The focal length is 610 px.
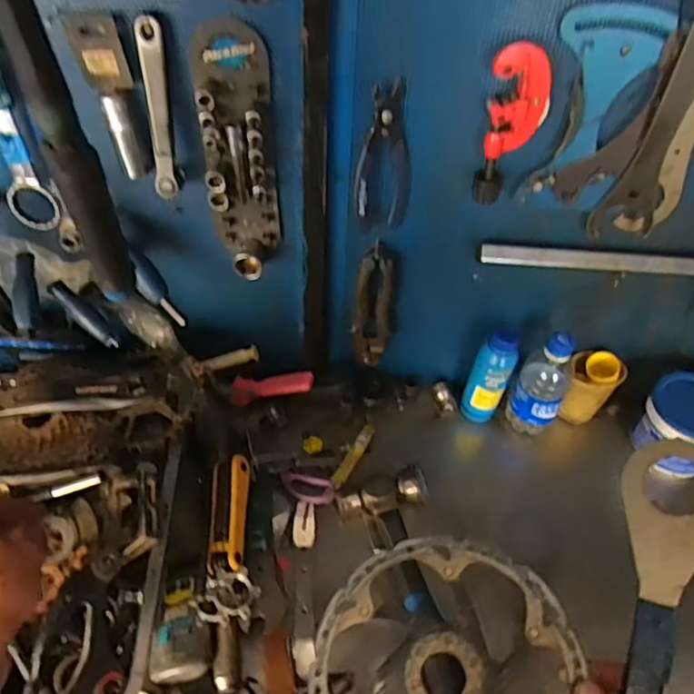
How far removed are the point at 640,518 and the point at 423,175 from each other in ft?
1.269

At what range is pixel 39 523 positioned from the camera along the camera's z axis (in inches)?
21.17

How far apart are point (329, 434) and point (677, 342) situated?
0.469 metres

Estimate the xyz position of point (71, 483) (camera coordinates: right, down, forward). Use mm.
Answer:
(-286, 142, 627)

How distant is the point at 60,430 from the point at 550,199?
58.2cm

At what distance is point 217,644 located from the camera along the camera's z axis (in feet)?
1.950

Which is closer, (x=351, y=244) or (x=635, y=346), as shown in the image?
(x=351, y=244)

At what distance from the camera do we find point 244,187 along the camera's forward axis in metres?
0.620

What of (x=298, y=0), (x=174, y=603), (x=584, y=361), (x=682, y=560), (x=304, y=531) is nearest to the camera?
(x=682, y=560)

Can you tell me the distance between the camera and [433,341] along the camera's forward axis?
2.725 ft

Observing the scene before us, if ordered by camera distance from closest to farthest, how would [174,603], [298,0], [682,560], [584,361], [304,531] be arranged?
[682,560]
[298,0]
[174,603]
[304,531]
[584,361]

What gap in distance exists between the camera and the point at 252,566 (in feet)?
2.114

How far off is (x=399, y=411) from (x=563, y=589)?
0.297m

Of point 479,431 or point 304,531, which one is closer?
point 304,531

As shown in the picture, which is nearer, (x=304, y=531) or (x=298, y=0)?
(x=298, y=0)

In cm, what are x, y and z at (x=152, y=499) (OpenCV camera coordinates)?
(-19.7, 15.4, 61.3)

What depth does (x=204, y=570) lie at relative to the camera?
0.620 m

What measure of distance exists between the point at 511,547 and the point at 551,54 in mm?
528

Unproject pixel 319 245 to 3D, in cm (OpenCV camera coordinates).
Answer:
(-3.1, -11.3, 67.8)

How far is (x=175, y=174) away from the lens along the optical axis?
602mm

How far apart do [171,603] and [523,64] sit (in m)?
0.614

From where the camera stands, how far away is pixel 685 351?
2.595ft

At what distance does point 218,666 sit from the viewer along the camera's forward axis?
0.582m
